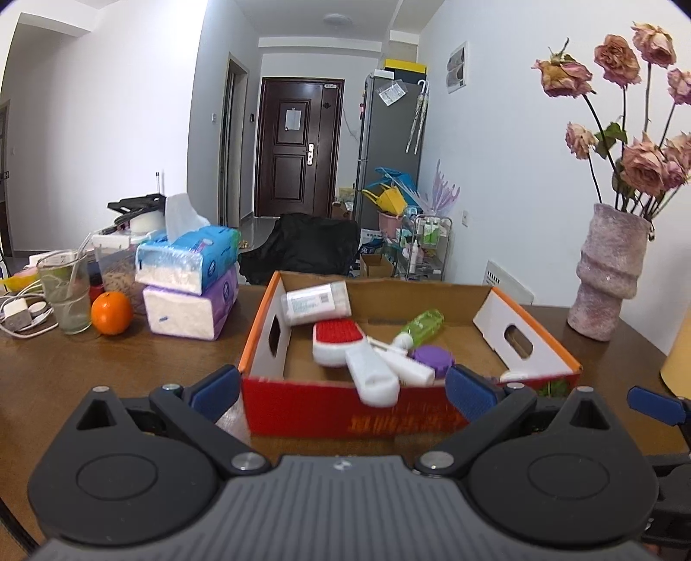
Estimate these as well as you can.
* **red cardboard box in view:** Y
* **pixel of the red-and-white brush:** (x=341, y=345)
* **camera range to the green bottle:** 0.405 meters
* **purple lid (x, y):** (x=432, y=356)
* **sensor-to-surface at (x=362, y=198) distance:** 2.875 meters
